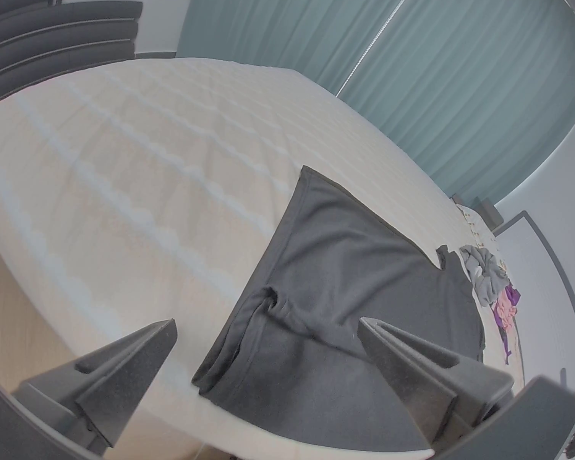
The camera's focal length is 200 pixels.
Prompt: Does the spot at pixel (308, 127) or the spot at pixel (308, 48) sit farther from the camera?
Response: The spot at pixel (308, 48).

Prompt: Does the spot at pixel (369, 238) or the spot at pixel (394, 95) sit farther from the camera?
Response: The spot at pixel (394, 95).

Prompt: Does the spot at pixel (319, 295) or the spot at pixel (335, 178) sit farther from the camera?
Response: The spot at pixel (335, 178).

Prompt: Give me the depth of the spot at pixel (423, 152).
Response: 1387 mm.

